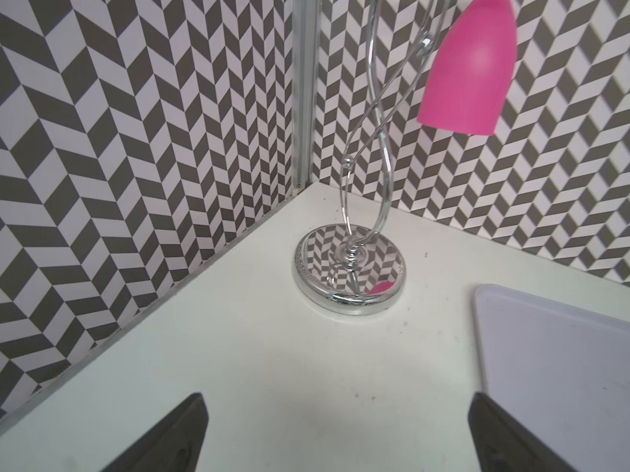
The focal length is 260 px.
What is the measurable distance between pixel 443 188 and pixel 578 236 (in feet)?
0.685

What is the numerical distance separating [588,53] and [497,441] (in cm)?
46.4

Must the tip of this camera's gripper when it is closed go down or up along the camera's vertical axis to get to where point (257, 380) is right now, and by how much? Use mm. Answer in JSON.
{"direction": "down", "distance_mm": 69}

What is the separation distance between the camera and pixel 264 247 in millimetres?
368

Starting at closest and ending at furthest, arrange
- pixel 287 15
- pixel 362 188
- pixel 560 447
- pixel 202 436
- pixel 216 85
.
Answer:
pixel 202 436 < pixel 560 447 < pixel 216 85 < pixel 287 15 < pixel 362 188

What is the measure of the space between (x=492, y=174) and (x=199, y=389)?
1.604 ft

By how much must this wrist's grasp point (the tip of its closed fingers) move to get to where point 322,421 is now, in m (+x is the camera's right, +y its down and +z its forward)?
(0.005, 0.090, 0.121)

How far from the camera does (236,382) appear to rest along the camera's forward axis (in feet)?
0.762

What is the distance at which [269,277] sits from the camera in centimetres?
32.9

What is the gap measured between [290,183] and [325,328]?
362mm

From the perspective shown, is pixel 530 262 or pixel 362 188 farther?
pixel 362 188

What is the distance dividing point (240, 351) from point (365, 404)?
125mm

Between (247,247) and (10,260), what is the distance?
0.703 feet

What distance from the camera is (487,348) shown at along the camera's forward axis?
0.274 meters

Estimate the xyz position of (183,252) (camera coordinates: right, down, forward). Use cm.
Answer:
(-18.3, 2.3, 37.0)

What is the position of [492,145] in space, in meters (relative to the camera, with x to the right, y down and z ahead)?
(0.275, -0.131, 0.414)

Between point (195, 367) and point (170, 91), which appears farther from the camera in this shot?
point (170, 91)

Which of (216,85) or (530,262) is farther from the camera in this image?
(530,262)

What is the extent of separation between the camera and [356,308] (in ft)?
0.967

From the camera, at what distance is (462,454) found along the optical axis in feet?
0.666

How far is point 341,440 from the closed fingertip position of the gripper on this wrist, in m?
0.150

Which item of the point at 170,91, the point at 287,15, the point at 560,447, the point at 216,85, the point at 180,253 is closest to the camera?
the point at 560,447

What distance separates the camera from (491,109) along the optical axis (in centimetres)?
25.9

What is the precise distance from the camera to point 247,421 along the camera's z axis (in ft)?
0.685

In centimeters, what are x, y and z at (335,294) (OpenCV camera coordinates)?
(2.4, 6.4, 30.2)

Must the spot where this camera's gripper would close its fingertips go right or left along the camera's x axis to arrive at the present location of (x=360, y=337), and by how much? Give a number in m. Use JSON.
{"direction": "right", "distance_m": 0.047}

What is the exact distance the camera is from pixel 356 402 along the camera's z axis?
0.747ft
